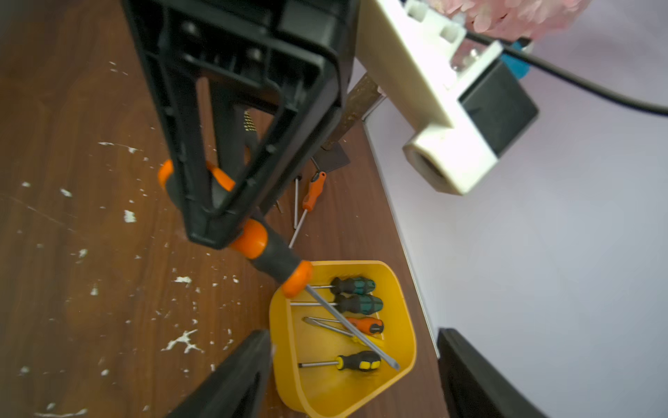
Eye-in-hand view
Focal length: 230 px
**left or right for the orange screwdriver at <316, 183>**
That's left.

**Along the tool's pointing axis, how far past the tip is the orange screwdriver at <316, 183>? Measure in inches.**
16.0 inches ahead.

